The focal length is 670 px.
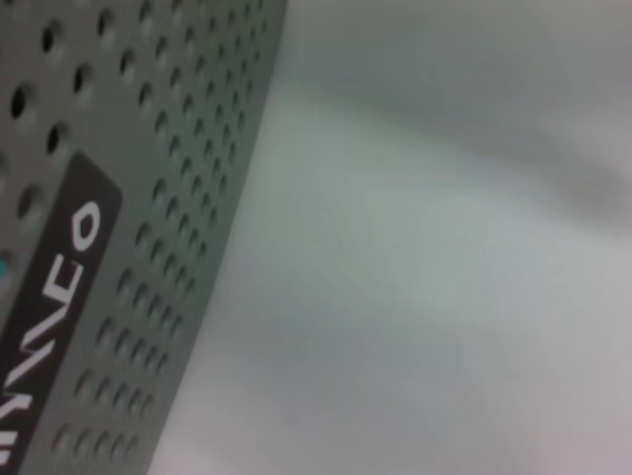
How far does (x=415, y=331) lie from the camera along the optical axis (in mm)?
205

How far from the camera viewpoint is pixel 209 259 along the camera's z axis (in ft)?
0.626

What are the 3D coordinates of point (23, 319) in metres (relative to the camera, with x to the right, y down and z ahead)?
(-0.044, 0.012, 0.101)

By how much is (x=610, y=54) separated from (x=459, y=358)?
119mm

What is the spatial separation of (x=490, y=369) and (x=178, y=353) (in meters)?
0.090

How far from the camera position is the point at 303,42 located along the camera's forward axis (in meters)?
0.241

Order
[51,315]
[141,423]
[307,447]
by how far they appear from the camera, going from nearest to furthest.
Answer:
[51,315] → [141,423] → [307,447]

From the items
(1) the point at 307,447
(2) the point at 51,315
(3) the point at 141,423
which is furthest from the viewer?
(1) the point at 307,447

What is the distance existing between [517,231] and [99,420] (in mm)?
137

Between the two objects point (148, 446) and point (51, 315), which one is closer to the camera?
point (51, 315)

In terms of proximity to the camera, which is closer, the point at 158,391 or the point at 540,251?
the point at 158,391

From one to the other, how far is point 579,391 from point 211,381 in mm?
107

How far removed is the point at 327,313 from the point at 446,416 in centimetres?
4.6

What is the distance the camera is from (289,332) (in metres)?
0.206

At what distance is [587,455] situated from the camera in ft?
0.629

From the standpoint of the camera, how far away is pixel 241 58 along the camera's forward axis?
18.2 centimetres

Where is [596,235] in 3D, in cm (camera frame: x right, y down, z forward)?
(8.7, -0.1, 21.3)

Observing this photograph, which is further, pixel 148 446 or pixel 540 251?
pixel 540 251

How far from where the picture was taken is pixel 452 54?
0.237 meters

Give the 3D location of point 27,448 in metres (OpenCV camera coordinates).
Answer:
(-0.048, 0.035, 0.113)

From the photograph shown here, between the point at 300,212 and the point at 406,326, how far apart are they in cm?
5.0

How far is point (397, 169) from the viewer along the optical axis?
22.3 cm

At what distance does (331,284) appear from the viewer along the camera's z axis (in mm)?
210
